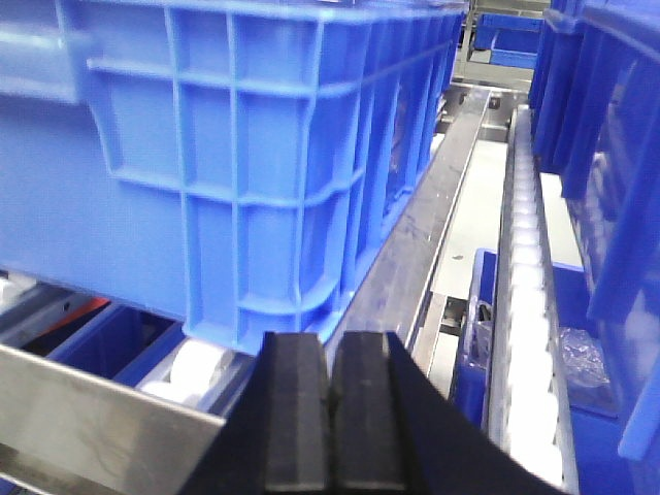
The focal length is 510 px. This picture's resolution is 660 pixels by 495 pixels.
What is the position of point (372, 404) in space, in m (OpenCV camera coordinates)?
(0.007, 0.030, 0.089)

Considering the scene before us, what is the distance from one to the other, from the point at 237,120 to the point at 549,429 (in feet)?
0.701

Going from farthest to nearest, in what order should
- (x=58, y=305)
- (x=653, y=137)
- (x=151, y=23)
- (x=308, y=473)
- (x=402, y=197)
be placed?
(x=402, y=197) > (x=58, y=305) > (x=653, y=137) > (x=151, y=23) > (x=308, y=473)

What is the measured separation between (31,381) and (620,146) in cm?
37.1

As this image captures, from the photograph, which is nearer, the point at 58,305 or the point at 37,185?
the point at 37,185

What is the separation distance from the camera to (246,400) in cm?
8.7

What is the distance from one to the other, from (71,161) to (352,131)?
14.2cm

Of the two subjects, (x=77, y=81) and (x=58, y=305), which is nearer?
(x=77, y=81)

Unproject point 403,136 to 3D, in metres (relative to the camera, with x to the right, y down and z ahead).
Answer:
(0.062, -0.079, 0.427)

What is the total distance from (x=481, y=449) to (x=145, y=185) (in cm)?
21.1

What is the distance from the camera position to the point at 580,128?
48.4cm

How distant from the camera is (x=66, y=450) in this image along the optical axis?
237mm

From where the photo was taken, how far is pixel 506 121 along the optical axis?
1.101m

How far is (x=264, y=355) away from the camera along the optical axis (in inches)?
3.99

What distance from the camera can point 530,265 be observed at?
1.351 ft

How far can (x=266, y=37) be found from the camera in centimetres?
19.8

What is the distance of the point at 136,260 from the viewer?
0.901ft

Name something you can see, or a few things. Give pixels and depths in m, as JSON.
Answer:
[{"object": "roller track", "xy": [527, 309], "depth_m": 0.354}, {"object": "ribbed blue box", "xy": [258, 155], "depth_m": 0.224}]
